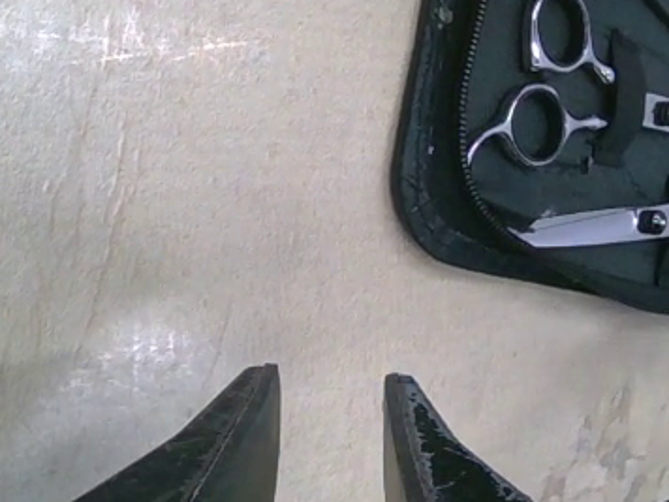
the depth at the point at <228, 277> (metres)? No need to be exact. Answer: ~0.19 metres
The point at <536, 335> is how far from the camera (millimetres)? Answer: ~262 millimetres
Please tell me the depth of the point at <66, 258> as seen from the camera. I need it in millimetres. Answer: ~167 millimetres
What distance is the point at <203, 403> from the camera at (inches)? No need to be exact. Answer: ~7 inches
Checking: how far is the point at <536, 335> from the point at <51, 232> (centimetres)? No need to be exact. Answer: ~16 centimetres
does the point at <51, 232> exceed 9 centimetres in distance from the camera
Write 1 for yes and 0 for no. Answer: 1
